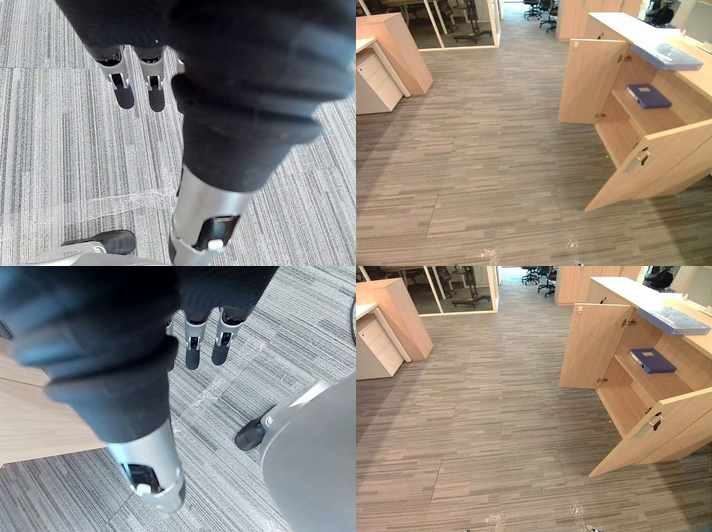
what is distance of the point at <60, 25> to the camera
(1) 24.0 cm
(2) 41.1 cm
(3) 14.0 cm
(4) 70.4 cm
(4)

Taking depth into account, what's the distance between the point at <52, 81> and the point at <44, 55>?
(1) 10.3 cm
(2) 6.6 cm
(1)

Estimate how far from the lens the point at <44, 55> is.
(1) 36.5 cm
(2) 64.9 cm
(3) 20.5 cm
(2)

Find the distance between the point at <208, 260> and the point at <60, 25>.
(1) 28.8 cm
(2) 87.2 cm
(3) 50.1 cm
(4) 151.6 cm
(2)

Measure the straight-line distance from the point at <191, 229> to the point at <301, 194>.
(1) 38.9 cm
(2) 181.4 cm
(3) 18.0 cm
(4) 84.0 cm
(4)

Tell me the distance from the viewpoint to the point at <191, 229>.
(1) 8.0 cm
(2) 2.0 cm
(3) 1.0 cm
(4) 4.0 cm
(1)

